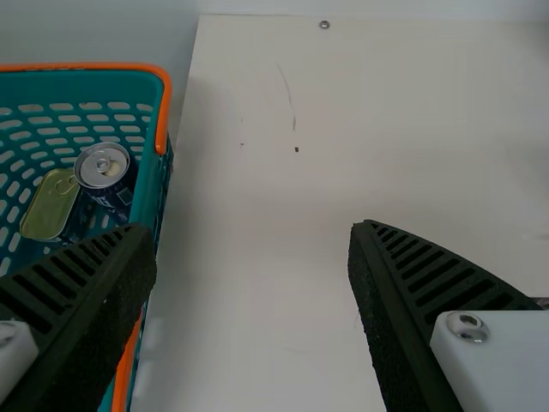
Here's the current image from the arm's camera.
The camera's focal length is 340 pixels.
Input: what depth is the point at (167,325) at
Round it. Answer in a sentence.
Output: The camera sees the point at (167,325) at a depth of 27 centimetres.
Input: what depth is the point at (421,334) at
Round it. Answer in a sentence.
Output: The camera sees the point at (421,334) at a depth of 7 centimetres.
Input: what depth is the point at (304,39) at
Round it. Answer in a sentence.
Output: The camera sees the point at (304,39) at a depth of 44 centimetres.
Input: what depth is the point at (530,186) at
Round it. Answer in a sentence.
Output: The camera sees the point at (530,186) at a depth of 34 centimetres.
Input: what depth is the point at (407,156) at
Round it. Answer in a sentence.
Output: The camera sees the point at (407,156) at a depth of 35 centimetres.
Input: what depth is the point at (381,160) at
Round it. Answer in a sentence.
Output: The camera sees the point at (381,160) at a depth of 35 centimetres.
